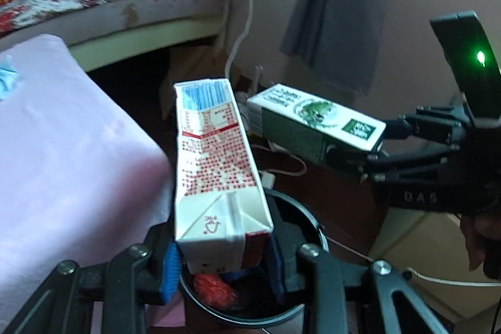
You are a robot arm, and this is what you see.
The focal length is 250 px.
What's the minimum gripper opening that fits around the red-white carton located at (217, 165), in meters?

0.037 meters.

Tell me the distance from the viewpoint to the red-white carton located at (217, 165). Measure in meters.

0.115 meters.

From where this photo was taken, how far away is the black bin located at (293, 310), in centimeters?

26.4 centimeters.

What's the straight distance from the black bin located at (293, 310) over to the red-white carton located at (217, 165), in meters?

0.279 meters.

